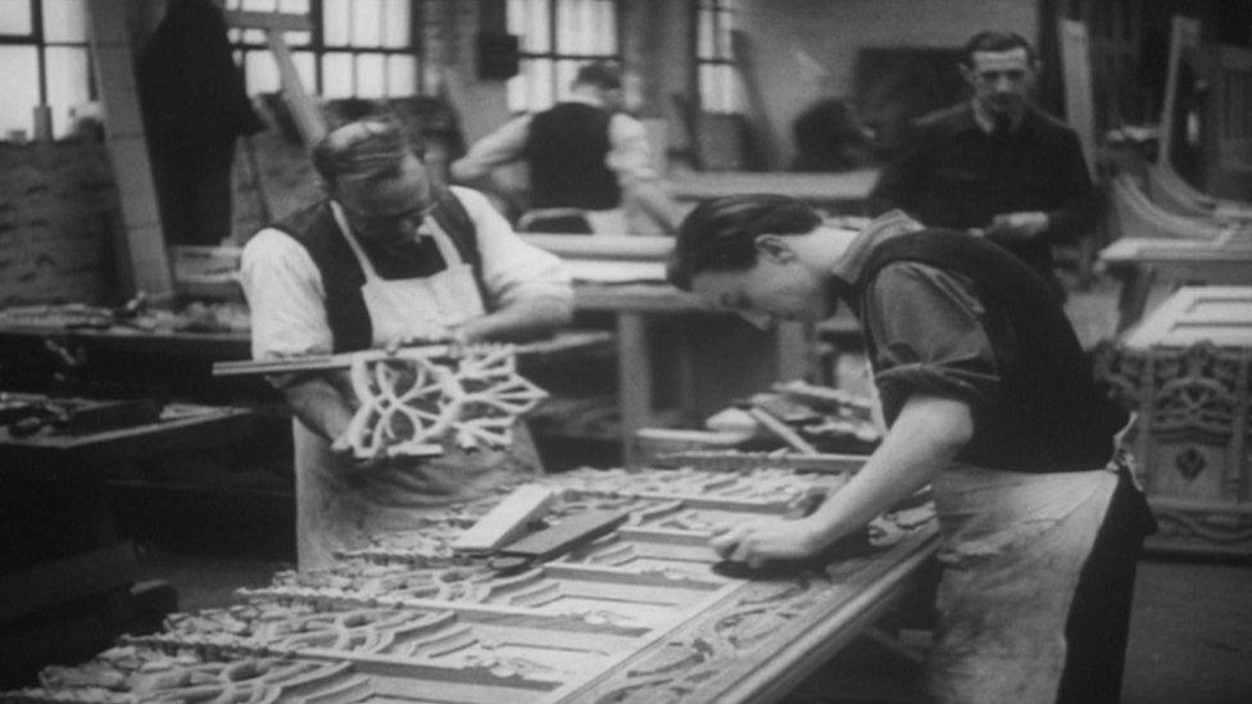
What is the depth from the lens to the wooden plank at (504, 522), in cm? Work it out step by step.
Opposite edges: (468, 553), (548, 486)
Actual size across the view: about 17.7 cm
Apparent size = sqrt((548 - 468)^2 + (553 - 486)^2) = 104 px
Focal length: about 1800 px
Depth = focal length * actual size / apparent size = 1800 * 17.7 / 104 = 306.3 cm
